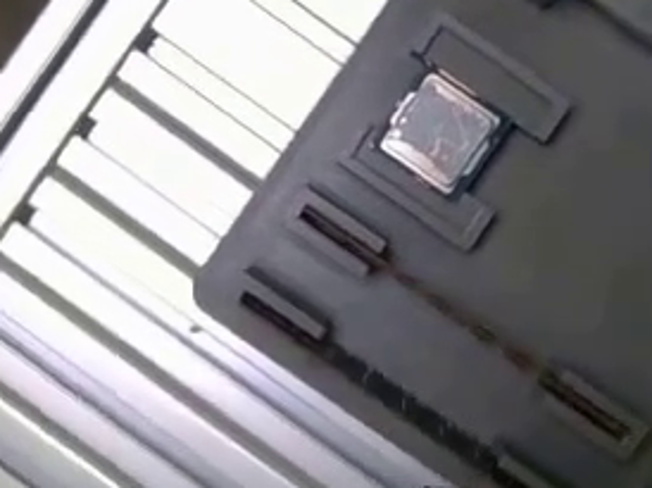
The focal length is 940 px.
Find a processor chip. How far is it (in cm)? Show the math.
Position in the image: (443, 132)
Opposite edges: (400, 103), (480, 163)
Size in pixels = √((480 - 400)² + (163 - 103)²) = 100 px
True size ≈ 3.5 cm
Distance from the camera = focal length · true size / size in pixels = 940 · 3.5 / 100 = 32.9 cm
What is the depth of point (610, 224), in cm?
33.9
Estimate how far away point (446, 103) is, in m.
0.328
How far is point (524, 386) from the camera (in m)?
0.340
